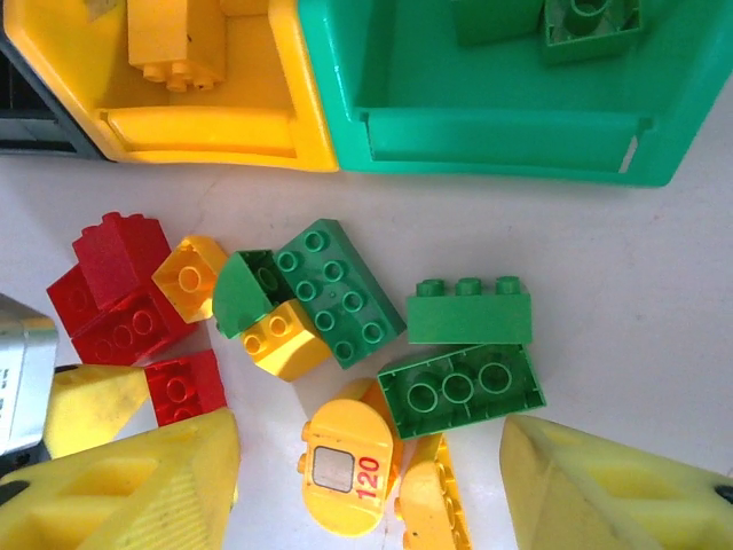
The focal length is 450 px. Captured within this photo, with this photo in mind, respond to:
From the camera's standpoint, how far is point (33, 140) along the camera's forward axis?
232mm

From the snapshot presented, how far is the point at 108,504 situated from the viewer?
59 millimetres

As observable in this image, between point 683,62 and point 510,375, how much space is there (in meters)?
0.119

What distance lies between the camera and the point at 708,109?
0.128 m

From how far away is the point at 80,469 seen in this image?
0.224ft

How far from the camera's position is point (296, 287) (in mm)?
207

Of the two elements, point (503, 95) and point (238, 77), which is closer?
point (503, 95)

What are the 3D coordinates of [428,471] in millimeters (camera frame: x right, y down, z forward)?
(26, 81, 184)

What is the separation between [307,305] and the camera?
0.208 metres

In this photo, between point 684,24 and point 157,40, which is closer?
point 684,24

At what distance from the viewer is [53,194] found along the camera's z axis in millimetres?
275

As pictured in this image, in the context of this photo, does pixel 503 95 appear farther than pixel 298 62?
Yes

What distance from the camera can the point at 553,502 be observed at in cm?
7.0

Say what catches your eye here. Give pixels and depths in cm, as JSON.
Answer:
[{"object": "yellow brick", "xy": [173, 39], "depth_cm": 20.0}, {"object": "upturned green brick", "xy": [464, 391], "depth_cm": 18.9}, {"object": "green bin", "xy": [493, 138], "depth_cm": 15.9}, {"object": "yellow bin", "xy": [196, 128], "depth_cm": 19.2}]

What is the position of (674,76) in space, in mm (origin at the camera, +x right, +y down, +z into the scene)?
(91, -59, 132)

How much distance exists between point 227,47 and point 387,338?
167 millimetres

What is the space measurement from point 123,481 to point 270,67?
7.91 inches

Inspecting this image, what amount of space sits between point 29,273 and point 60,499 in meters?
0.287
